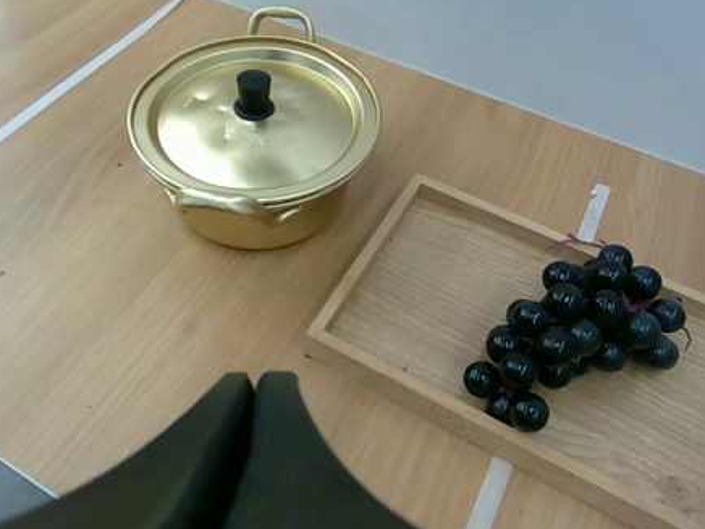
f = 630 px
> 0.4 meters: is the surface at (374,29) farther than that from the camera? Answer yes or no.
Yes
